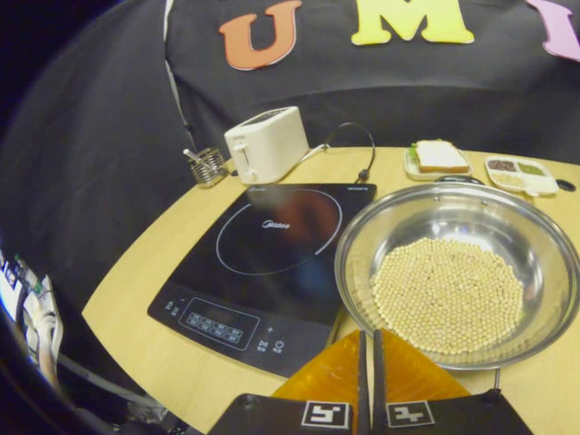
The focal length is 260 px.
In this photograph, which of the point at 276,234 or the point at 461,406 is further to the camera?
the point at 276,234

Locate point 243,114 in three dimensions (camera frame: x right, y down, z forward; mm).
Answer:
(-189, -408, 835)

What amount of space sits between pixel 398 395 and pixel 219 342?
21.9 centimetres

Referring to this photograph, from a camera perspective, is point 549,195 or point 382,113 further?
point 382,113

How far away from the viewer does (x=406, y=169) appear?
1.616 feet

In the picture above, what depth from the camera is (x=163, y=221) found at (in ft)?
2.062

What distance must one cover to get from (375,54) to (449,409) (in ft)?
2.733

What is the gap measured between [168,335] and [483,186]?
510mm

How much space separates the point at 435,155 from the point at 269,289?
1.520 feet

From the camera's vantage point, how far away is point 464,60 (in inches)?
18.11

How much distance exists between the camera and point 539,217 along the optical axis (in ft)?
0.646

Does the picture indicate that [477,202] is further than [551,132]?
No

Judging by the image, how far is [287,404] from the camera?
65 millimetres

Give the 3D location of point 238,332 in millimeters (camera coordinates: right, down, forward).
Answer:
(-63, 133, 245)

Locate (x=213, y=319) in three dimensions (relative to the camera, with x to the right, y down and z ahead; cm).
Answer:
(-9.6, 12.7, 26.6)

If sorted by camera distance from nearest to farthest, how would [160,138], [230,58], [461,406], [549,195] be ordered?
[461,406]
[549,195]
[230,58]
[160,138]

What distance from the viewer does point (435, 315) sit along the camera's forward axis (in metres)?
0.214

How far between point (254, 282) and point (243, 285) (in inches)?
0.63

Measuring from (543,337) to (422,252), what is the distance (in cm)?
19.4

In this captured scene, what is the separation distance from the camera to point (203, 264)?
0.353 m

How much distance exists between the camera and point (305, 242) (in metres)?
0.334

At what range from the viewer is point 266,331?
237mm

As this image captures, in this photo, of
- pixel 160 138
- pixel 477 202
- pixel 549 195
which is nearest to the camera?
pixel 477 202
